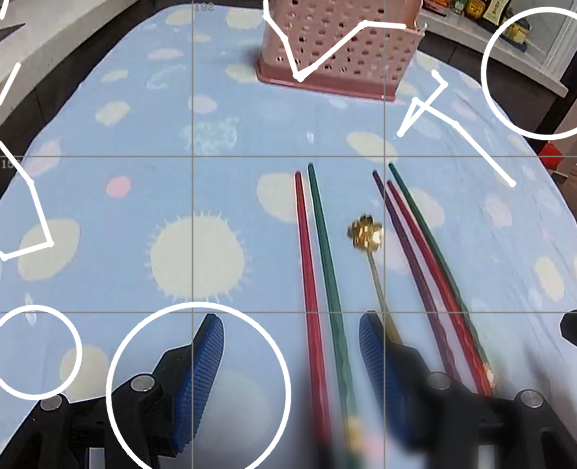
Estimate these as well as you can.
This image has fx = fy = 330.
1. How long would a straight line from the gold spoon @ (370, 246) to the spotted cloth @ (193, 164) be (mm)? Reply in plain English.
About 149 millimetres, straight-line.
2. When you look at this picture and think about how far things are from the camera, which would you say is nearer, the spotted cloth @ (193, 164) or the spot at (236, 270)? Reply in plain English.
That's the spot at (236, 270).
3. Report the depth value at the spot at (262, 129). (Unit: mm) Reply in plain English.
Around 292 millimetres.
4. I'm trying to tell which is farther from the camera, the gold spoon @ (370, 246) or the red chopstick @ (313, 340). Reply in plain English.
Farther: the gold spoon
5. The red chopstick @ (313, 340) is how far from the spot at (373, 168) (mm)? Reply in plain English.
About 176 millimetres apart.
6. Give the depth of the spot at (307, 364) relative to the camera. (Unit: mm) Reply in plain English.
I'd estimate 176 millimetres.
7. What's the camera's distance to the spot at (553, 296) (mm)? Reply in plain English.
About 247 millimetres.
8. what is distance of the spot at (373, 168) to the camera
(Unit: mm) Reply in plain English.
Roughly 292 millimetres.
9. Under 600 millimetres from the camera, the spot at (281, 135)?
yes
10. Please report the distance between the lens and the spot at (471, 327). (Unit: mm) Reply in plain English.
Estimated at 208 millimetres.
